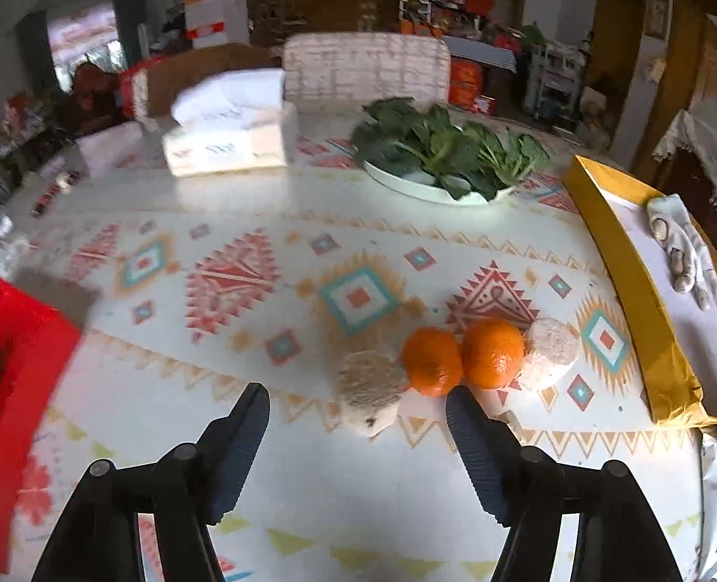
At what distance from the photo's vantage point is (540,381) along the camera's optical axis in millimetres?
145

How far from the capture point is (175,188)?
29.9 cm

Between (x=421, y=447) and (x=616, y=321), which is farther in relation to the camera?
(x=616, y=321)

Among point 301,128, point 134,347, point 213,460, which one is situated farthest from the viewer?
point 301,128

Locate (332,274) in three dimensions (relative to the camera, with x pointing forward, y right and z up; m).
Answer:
(0.212, -0.017, 0.011)

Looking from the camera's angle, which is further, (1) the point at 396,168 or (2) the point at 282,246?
(1) the point at 396,168

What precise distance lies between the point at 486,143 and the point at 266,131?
208mm

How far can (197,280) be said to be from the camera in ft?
0.685

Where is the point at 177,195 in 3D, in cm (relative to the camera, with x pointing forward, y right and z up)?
(28.9, -19.1, 10.4)

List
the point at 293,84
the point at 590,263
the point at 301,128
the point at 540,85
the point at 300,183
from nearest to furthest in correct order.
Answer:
1. the point at 590,263
2. the point at 300,183
3. the point at 301,128
4. the point at 293,84
5. the point at 540,85

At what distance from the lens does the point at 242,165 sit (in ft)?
0.992

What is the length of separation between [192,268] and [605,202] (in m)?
0.362

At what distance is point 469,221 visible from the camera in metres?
0.254

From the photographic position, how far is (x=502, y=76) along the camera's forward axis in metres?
2.559

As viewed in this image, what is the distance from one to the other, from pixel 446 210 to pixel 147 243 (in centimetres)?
26.8

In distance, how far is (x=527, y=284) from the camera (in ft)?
0.686

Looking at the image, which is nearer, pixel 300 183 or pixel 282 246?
pixel 282 246

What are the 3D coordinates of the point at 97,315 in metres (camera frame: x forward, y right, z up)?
(0.187, -0.204, -0.016)

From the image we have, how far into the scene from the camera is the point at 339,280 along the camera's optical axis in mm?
209

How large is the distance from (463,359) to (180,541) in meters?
0.140

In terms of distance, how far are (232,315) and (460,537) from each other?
179mm

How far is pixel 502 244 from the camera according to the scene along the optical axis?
237mm

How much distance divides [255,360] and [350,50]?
2.473 feet
